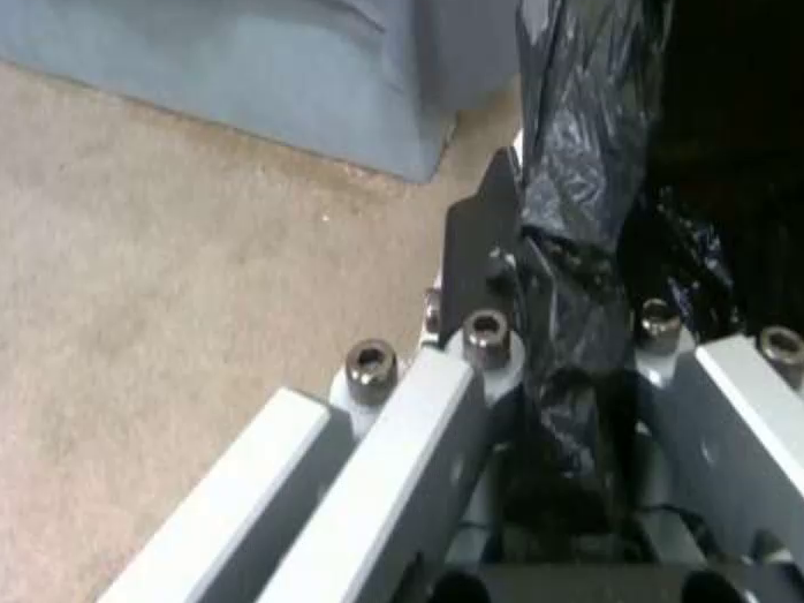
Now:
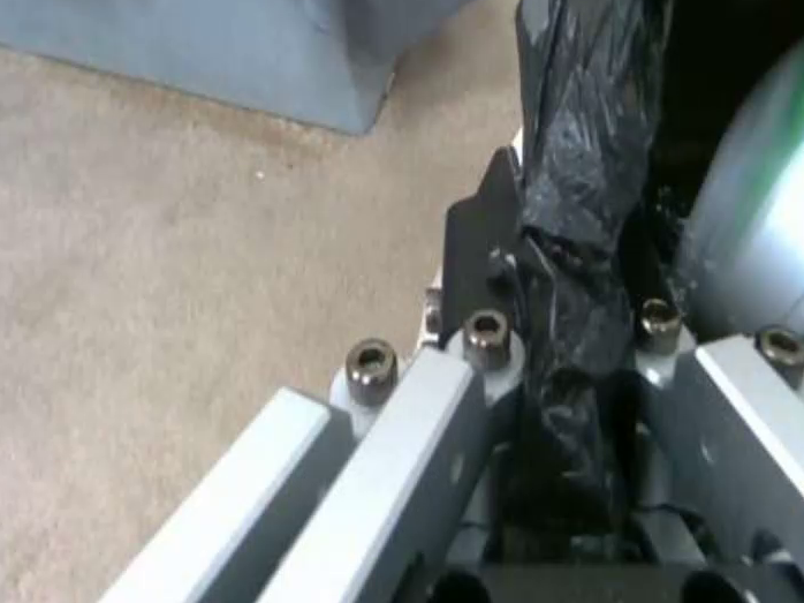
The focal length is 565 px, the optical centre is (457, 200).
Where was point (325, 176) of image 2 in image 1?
[388, 223]
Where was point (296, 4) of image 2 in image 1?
[369, 59]
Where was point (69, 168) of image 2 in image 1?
[148, 206]
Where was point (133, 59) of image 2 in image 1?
[209, 104]
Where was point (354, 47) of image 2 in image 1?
[423, 103]
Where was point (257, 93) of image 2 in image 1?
[324, 140]
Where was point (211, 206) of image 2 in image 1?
[279, 248]
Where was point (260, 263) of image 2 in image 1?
[326, 306]
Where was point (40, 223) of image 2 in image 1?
[121, 257]
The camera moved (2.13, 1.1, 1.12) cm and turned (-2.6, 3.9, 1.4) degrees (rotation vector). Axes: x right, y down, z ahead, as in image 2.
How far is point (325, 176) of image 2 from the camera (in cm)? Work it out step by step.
Same point in image 1: (388, 223)
Lens distortion: small
With the camera's turn undone = (388, 223) rotated by (2.6, -3.9, -1.4) degrees = (349, 200)
Shift in x = 349 - 325 = 24 px
Pixels from centre = 349 - 457 = -108 px
Depth = (focal length × move right - pixels from centre × move ahead) / shift = (565 × 2.13 - (-108) × 1.12) / 24 = (1203.45 - (-120.96)) / 24 = 1324.41 / 24 = 55.2 cm
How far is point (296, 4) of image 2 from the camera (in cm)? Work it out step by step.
Same point in image 1: (369, 59)
Lens distortion: small, but non-square pixels can throw off triangulation
Depth by eye ≈ 46.6 cm
